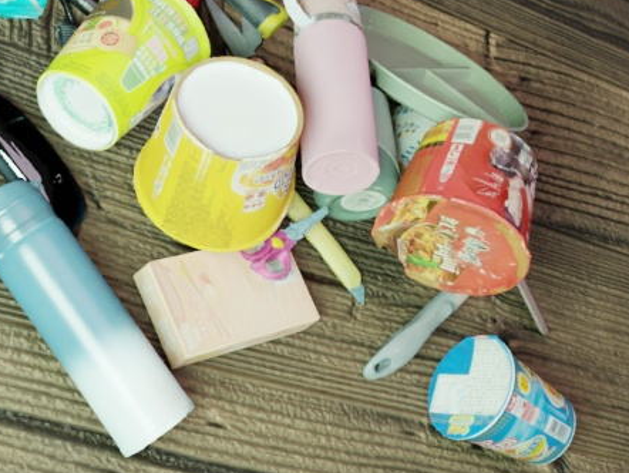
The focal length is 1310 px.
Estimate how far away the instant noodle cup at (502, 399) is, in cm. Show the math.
Opposite edges: (444, 356), (557, 459)
Physical size across the line of sight ≈ 13.9 cm
Size in the image = √((557 − 444)² + (459 − 356)²) = 153 px
Distance = focal length × physical size / size in the image = 1310 × 13.9 / 153 = 119.0 cm
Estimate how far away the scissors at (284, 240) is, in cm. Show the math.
Opposite edges: (243, 258), (329, 208)
Physical size across the line of sight ≈ 8.6 cm
Size in the image = √((329 − 243)² + (258 − 208)²) = 99 px
Distance = focal length × physical size / size in the image = 1310 × 8.6 / 99 = 113.8 cm
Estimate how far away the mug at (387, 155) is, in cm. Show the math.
Opposite edges: (390, 105), (329, 216)
Physical size across the line of sight ≈ 12.0 cm
Size in the image = √((390 − 329)² + (216 − 105)²) = 127 px
Distance = focal length × physical size / size in the image = 1310 × 12.0 / 127 = 123.8 cm
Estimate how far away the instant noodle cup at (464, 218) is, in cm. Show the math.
Opposite edges: (457, 118), (457, 294)
Physical size across the line of sight ≈ 15.5 cm
Size in the image = 294 − 118 = 176 px
Distance = focal length × physical size / size in the image = 1310 × 15.5 / 176 = 115.4 cm
